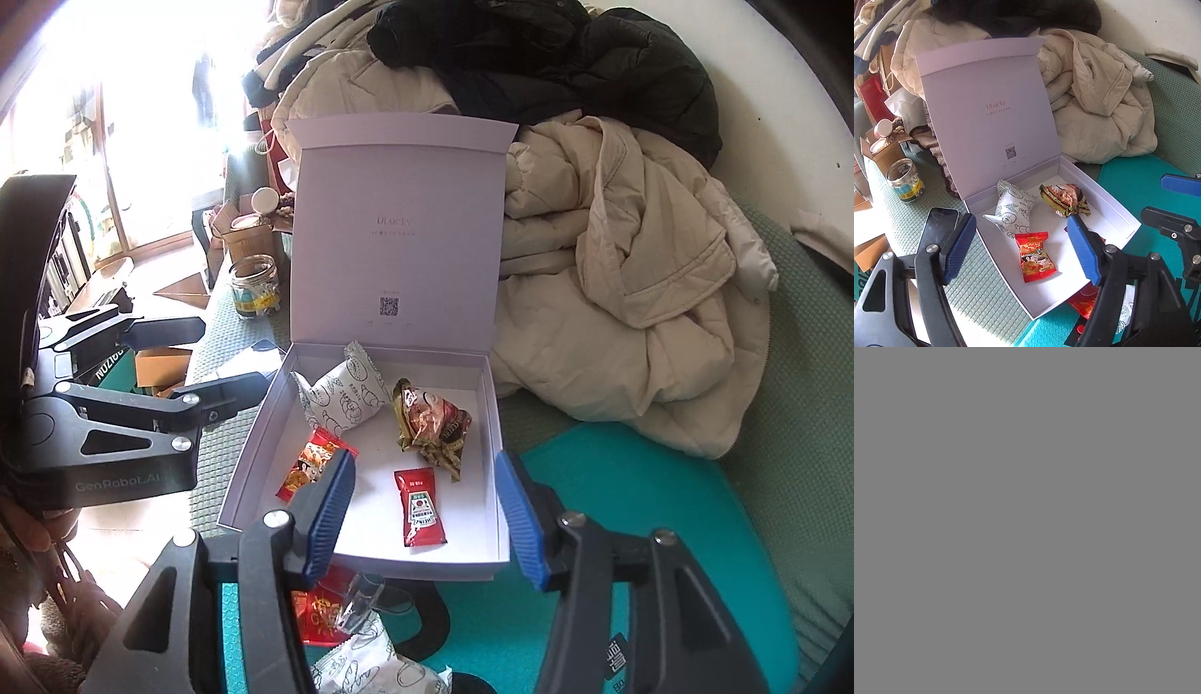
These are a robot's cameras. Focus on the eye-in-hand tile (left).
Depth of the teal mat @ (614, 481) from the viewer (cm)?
30.8

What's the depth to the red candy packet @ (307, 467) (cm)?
28.2

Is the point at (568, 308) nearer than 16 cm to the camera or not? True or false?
False.

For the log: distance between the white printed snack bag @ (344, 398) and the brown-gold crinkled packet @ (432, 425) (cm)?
8.9

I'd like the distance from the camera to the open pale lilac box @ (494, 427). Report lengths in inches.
11.7

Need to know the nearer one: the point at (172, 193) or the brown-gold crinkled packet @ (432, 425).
brown-gold crinkled packet @ (432, 425)

